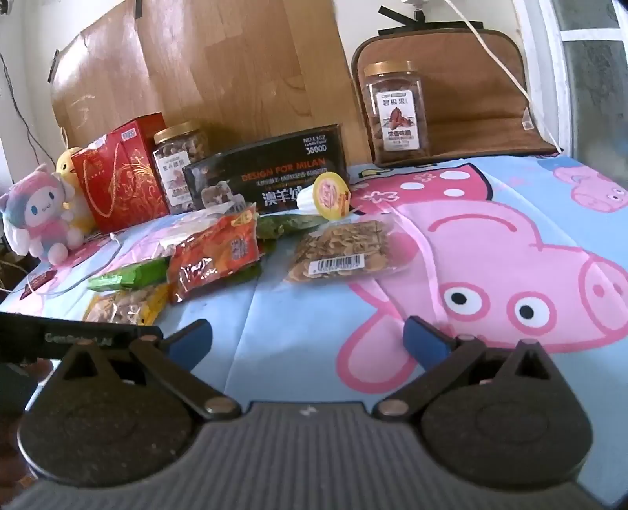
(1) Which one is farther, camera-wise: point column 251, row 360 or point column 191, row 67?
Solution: point column 191, row 67
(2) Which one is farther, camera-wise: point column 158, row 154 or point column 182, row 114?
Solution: point column 182, row 114
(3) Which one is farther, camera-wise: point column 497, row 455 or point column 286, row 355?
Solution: point column 286, row 355
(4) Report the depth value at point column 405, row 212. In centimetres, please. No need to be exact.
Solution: 26
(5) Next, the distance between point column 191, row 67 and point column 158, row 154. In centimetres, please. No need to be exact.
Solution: 21
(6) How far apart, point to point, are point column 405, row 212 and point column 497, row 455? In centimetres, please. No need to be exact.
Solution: 24
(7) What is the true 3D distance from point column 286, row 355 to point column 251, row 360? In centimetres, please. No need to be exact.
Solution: 2
